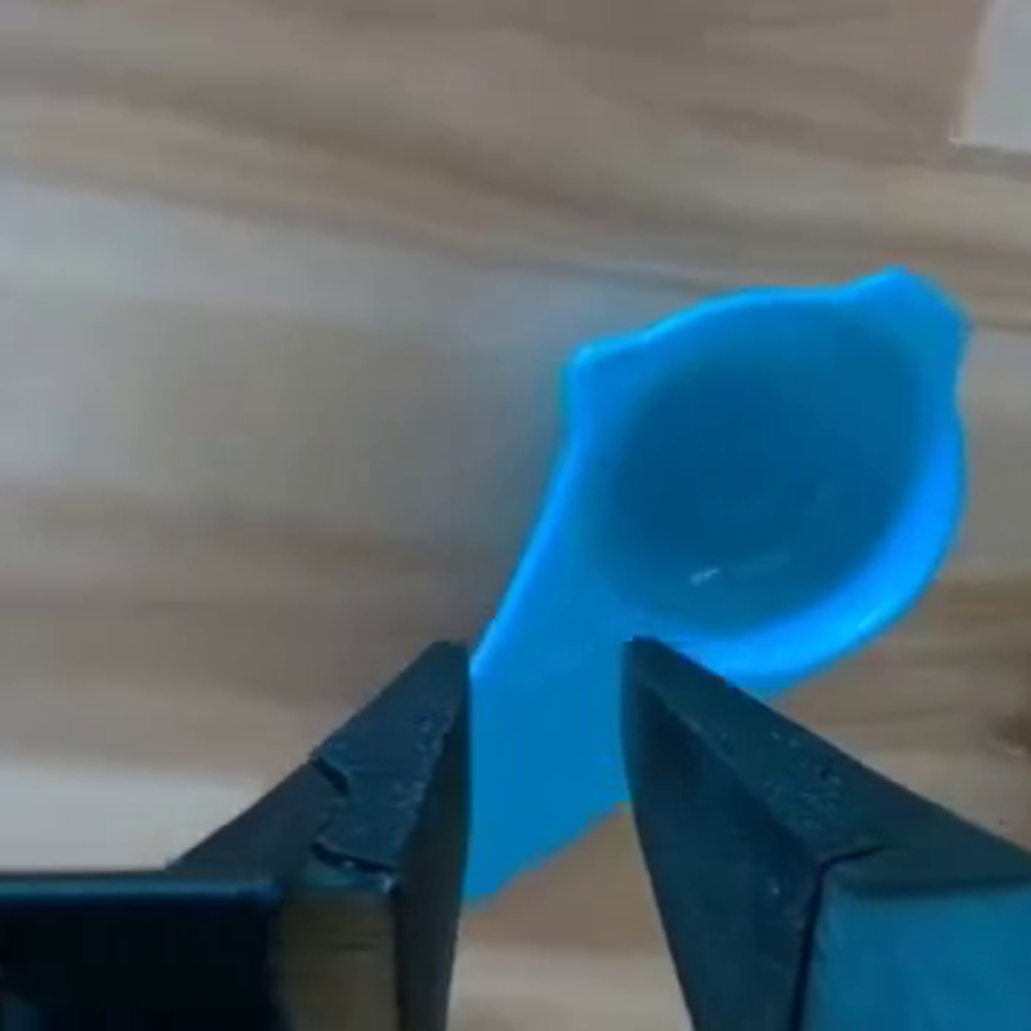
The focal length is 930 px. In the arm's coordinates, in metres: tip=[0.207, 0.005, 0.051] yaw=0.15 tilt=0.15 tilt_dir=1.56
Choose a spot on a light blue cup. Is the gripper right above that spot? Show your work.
Light blue cup: pixel (746, 528)
Going straight down, the gripper lands at: (530, 583)
Offset right in the image ≈ 0.036 m
Offset up in the image ≈ 0.008 m
Image right, in the arm's axes = (cos(yaw), sin(yaw)) = (cos(0.15), sin(0.15)) = (0.989, 0.149)
Image up, in the arm's axes = (-sin(yaw), cos(yaw)) = (-0.149, 0.989)
Move = offset right × image right + offset up × image up = 0.036 × (0.989, 0.149) + 0.008 × (-0.149, 0.989) = (0.034, 0.013) m
New position = tip + move = (0.207, 0.005) + (0.034, 0.013) = (0.241, 0.018) m
Distance to move = √(0.034² + 0.013²) = 0.036 m
Lined up (within 0.02 m)? 0.036 ≥ 0.02, so no
